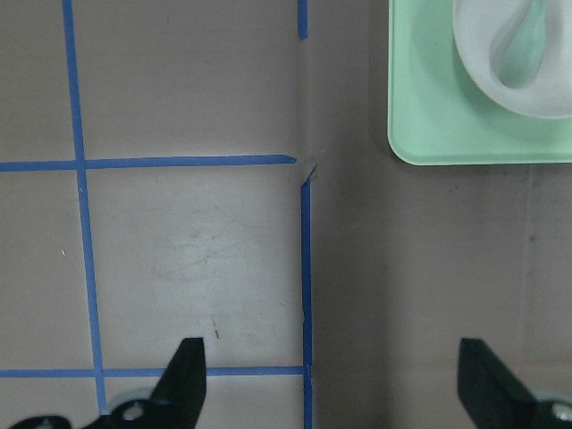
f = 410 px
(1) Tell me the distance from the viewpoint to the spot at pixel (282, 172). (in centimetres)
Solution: about 44.5 centimetres
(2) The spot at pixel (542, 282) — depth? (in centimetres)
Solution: about 45.5 centimetres
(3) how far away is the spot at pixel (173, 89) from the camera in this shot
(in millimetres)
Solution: about 436 millimetres
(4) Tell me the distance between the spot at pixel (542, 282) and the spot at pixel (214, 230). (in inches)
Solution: about 14.4 inches
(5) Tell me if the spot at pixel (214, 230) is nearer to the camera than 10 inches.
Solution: no
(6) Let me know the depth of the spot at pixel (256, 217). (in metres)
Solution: about 0.452 metres
